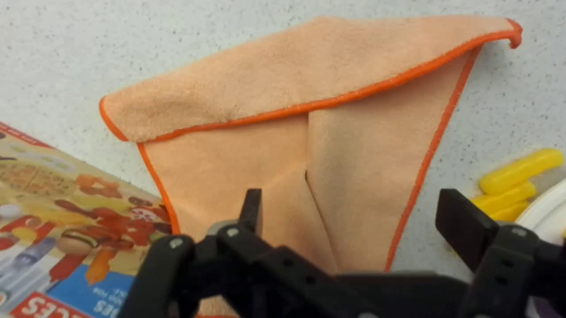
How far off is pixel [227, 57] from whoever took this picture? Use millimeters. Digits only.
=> 231
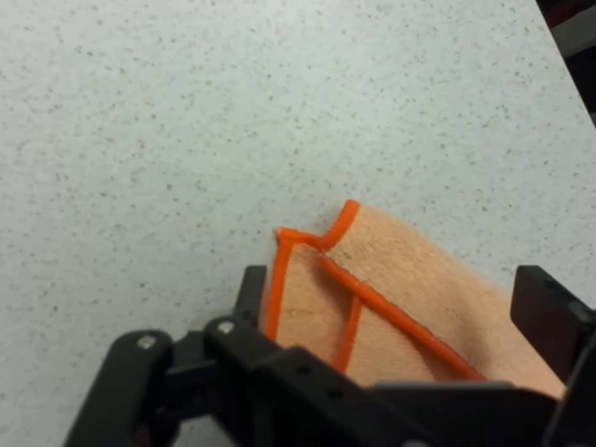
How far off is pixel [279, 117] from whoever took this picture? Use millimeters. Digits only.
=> 207
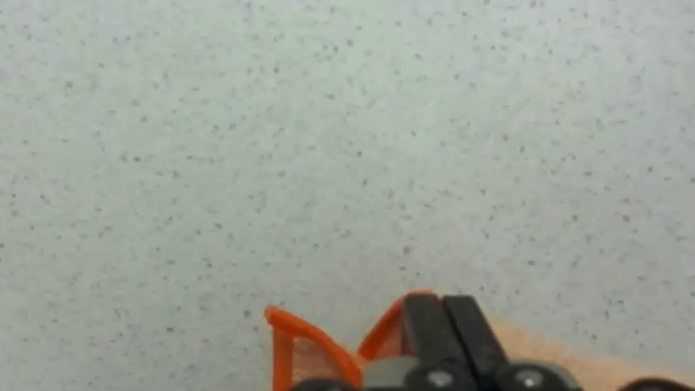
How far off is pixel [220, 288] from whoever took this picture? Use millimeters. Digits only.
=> 260
